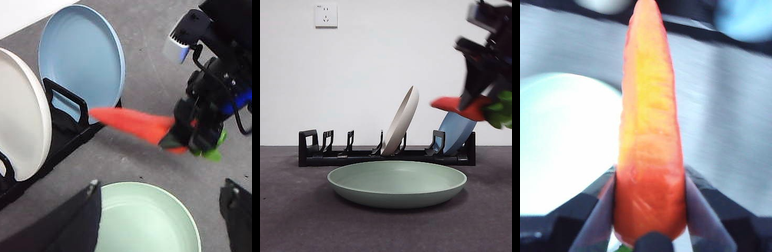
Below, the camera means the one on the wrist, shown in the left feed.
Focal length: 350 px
1. What's the forward offset of the green plate at [146, 240] from the fingertips along the tool axis? Answer in inches.
10.7in.
2. how far should the hand go to the side and up or down to be in front of the green plate at [146, 240]
Answer in inches.
Shift 0.9in to the left and 9.7in down.
3. Does the carrot at [133, 124] lie left or right of the jaws?
Confirmed: left.
